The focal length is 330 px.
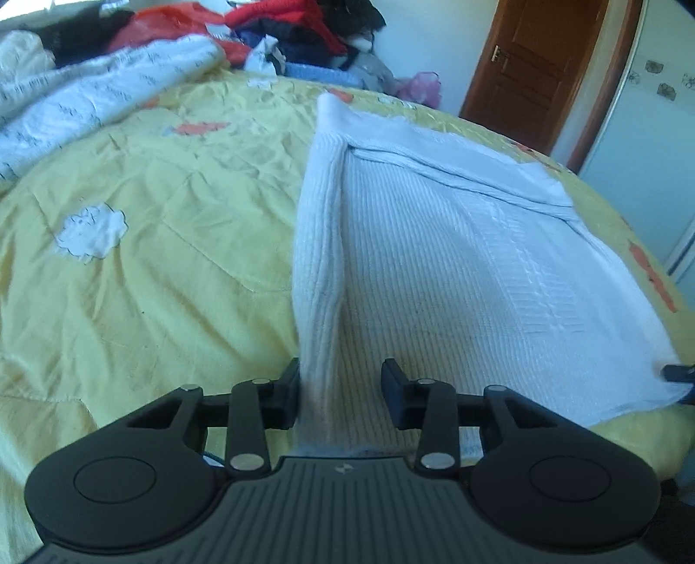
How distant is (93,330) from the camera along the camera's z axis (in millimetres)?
136

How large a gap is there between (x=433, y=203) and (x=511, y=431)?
267 millimetres

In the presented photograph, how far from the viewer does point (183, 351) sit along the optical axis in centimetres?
14.6

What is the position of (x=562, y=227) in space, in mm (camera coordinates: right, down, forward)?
(312, -86, 375)

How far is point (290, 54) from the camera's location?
130.1 centimetres

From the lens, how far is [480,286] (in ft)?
0.747

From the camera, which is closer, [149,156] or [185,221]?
[185,221]

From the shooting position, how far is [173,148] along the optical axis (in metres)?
0.285

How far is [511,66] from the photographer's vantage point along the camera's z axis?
5.807ft

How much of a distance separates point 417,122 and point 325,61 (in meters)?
1.319

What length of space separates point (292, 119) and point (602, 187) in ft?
4.883

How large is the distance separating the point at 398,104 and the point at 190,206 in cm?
64.4

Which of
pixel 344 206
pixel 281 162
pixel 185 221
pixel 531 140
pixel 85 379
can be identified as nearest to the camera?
pixel 85 379

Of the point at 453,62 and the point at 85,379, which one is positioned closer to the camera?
the point at 85,379

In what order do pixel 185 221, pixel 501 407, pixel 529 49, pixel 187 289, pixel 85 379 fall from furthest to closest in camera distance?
pixel 529 49, pixel 185 221, pixel 187 289, pixel 85 379, pixel 501 407

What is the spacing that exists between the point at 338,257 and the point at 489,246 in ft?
0.540

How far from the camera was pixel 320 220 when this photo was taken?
0.669 feet

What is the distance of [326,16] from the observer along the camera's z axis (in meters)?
1.341

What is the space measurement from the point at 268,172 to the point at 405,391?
246mm

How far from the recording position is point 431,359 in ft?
0.563

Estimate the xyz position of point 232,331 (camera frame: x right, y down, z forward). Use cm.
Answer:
(-5.7, 2.2, 16.2)

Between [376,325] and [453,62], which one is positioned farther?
[453,62]

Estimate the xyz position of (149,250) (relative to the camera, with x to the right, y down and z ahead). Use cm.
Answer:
(-12.6, -2.6, 18.6)
